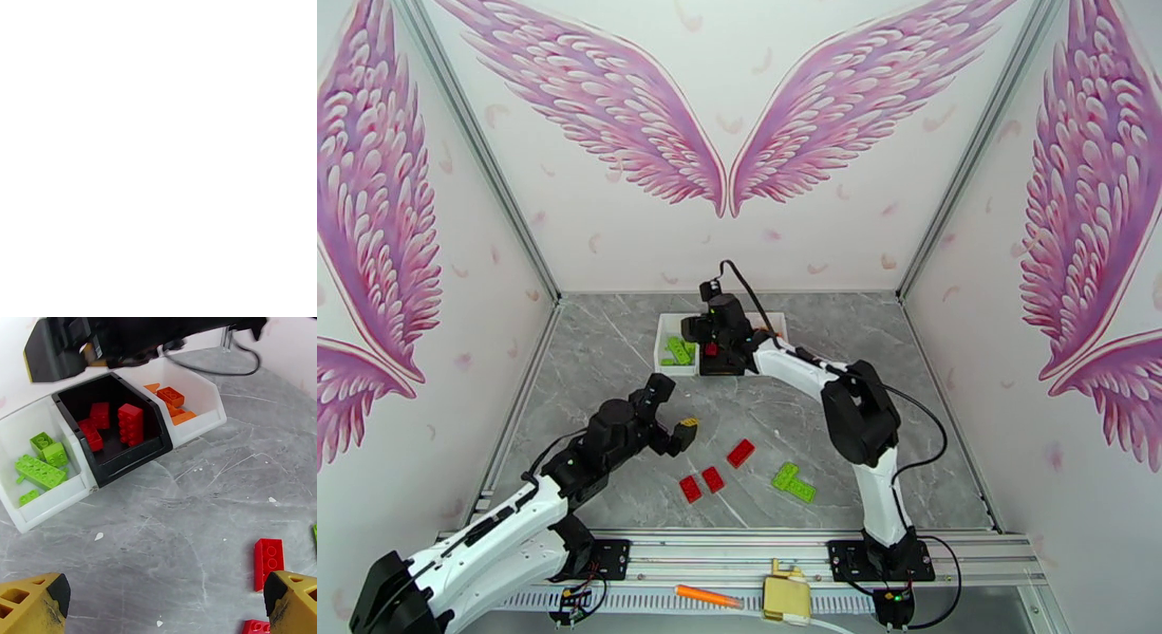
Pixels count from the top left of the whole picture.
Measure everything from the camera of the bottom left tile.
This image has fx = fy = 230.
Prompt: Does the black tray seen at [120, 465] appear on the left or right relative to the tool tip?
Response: left

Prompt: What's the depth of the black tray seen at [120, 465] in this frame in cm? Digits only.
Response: 29.2

